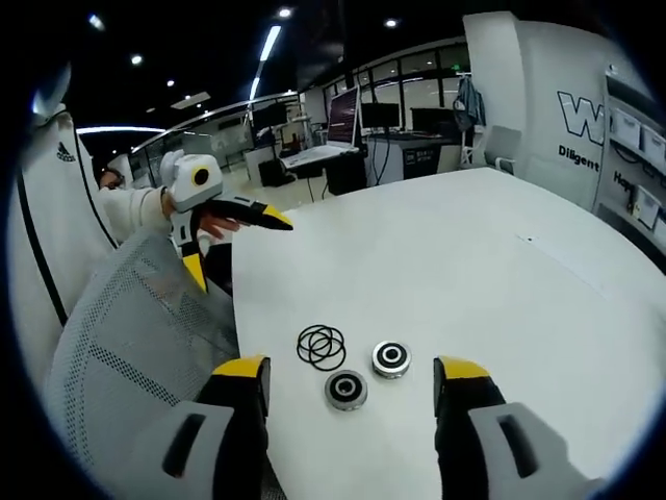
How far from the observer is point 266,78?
11.744 ft

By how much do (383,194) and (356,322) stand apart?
0.461 m

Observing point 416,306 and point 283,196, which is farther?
point 283,196

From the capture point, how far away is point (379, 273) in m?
0.348

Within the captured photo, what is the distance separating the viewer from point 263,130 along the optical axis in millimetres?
3187

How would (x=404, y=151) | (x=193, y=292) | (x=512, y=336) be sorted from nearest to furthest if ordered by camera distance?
(x=512, y=336) < (x=193, y=292) < (x=404, y=151)

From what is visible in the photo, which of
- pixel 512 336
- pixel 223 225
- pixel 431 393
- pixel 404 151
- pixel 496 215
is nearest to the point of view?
pixel 431 393

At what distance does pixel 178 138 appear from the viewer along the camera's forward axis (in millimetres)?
3931

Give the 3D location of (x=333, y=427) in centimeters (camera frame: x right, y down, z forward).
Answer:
(-0.9, 16.6, 16.7)

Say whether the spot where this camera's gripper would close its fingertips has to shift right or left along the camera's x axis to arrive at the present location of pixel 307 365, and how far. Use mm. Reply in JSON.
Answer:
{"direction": "left", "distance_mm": 44}

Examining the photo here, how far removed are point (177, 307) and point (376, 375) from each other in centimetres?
25.2

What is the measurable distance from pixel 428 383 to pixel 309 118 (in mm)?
4461

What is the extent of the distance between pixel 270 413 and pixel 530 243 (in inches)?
21.77

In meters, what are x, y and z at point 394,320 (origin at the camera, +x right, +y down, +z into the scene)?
(0.067, 0.082, 0.269)

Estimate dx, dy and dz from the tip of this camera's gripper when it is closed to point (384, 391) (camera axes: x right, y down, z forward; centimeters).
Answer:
(3.9, 7.7, 6.8)

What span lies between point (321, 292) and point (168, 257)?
0.779 feet

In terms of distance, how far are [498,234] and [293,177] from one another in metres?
3.824

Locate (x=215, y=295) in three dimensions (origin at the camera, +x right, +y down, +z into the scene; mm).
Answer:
(-204, 63, 311)

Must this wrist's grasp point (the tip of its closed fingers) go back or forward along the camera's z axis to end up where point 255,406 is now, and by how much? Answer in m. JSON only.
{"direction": "back", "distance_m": 0.058}

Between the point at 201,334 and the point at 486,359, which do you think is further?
the point at 201,334

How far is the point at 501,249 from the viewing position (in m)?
0.353

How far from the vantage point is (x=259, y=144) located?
3.331 metres

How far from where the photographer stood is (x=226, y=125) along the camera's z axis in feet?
14.387

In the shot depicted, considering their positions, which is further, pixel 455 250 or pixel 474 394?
pixel 455 250

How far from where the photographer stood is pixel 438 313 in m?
0.266

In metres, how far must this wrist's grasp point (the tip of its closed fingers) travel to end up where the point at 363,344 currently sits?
0.130

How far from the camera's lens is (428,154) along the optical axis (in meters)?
2.014
